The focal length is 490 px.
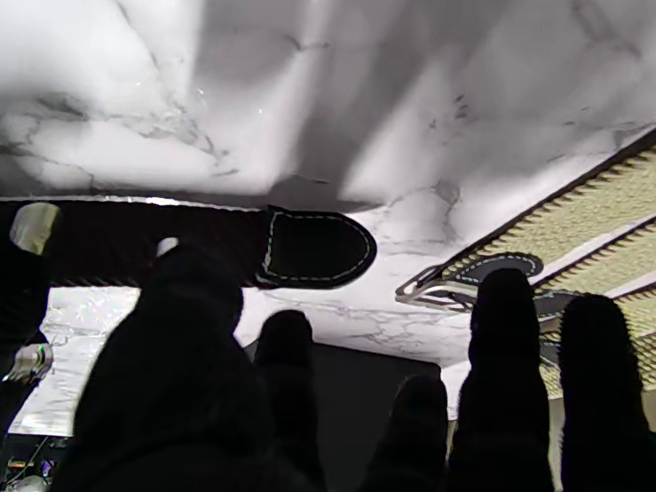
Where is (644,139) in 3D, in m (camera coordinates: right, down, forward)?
(0.093, -0.031, 0.132)

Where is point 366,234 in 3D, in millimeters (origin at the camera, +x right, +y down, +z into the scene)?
(15, -4, 187)

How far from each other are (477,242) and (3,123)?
0.161 meters

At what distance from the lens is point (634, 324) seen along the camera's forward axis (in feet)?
0.798

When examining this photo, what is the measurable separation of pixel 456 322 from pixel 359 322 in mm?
57

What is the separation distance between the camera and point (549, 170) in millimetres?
148

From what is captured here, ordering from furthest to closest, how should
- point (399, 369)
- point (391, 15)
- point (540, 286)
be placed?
1. point (399, 369)
2. point (540, 286)
3. point (391, 15)

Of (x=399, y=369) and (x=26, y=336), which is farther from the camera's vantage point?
(x=399, y=369)

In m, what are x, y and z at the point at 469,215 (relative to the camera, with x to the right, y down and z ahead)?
(0.052, -0.011, 0.174)

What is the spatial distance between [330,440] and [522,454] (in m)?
0.213

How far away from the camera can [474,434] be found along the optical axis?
11.0cm

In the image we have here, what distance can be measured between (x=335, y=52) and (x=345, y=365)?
0.243 meters

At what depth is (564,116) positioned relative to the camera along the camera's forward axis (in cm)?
12.6

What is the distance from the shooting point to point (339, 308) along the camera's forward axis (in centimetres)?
26.6

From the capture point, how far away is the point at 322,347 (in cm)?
31.9

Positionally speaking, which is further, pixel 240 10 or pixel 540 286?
pixel 540 286

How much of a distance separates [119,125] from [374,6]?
80 millimetres

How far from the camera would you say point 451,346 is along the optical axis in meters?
0.321

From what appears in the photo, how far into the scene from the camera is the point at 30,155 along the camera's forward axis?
0.519ft

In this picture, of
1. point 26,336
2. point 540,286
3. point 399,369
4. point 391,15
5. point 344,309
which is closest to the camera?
point 391,15

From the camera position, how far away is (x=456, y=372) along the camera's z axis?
379 mm

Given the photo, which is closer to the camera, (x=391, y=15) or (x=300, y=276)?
(x=391, y=15)

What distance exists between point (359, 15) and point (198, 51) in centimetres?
3.9
